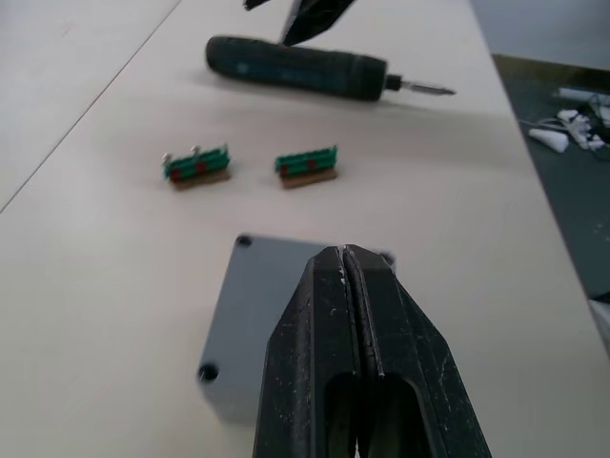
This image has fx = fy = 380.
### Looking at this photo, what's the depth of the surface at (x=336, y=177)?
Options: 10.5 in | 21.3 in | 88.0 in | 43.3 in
10.5 in

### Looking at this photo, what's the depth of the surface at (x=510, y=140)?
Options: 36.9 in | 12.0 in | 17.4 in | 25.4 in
12.0 in

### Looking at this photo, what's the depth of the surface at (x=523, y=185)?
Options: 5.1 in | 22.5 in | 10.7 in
10.7 in

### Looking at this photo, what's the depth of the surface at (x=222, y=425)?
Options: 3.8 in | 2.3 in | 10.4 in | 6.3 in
6.3 in

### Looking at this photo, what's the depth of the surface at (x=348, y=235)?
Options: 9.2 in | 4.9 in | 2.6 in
9.2 in

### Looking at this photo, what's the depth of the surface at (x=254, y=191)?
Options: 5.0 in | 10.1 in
10.1 in

